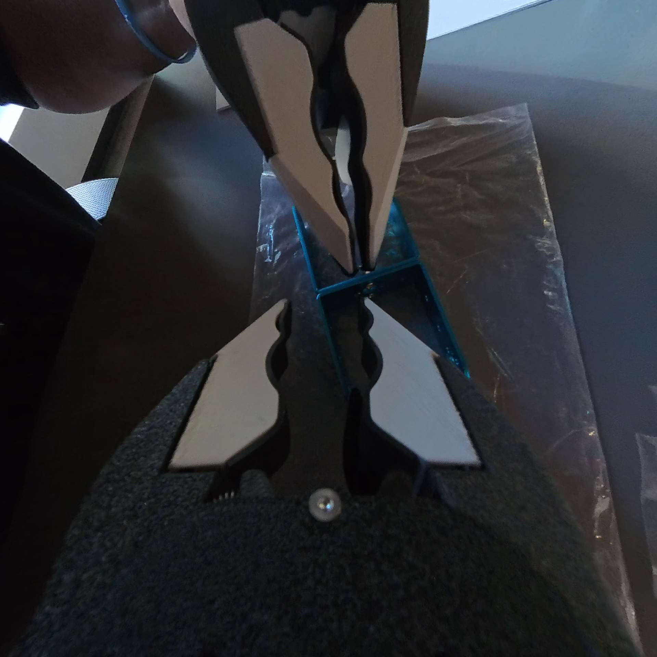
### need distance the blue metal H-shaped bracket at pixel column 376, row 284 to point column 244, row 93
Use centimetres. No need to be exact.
10 centimeters

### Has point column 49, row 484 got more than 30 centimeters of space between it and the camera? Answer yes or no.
no

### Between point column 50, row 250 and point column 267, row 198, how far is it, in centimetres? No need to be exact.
17 centimeters

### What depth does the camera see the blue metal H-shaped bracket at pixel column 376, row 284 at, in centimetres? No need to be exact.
15 centimeters

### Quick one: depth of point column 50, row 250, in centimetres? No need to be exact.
21 centimeters

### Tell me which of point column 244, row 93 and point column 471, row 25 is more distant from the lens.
point column 471, row 25

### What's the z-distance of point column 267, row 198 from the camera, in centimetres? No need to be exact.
20 centimeters

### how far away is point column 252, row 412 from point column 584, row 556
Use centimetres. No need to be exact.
7 centimeters

